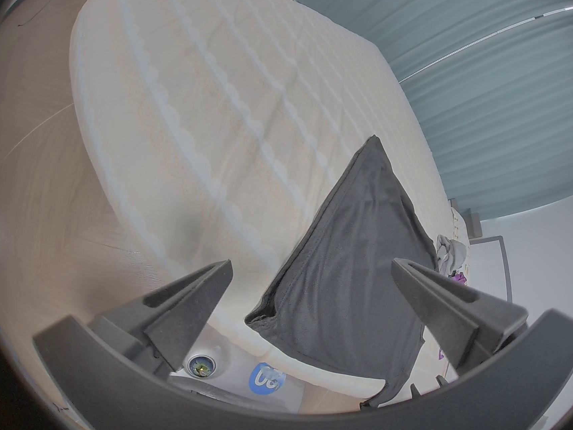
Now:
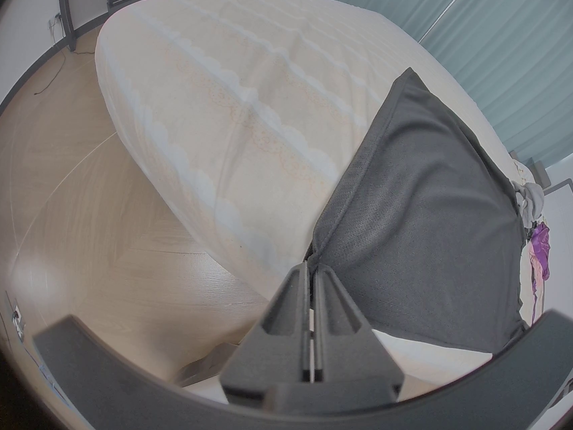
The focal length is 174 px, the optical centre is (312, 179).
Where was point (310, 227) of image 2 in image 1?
[252, 303]
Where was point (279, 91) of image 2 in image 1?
[244, 183]
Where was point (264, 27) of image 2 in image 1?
[248, 75]
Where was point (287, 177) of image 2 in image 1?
[240, 270]
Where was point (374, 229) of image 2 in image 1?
[295, 304]
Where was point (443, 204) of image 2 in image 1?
[357, 277]
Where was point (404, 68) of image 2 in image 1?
[370, 133]
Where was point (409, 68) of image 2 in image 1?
[374, 136]
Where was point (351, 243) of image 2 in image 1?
[278, 314]
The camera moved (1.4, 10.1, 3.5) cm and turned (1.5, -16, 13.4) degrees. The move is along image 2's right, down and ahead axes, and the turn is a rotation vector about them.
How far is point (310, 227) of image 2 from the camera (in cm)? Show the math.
In image 1: (252, 303)
Lens distortion: too large to triangulate
Depth ≈ 11.4 cm
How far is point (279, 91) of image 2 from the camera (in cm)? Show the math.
In image 1: (244, 183)
Lens distortion: too large to triangulate
Depth ≈ 15.0 cm
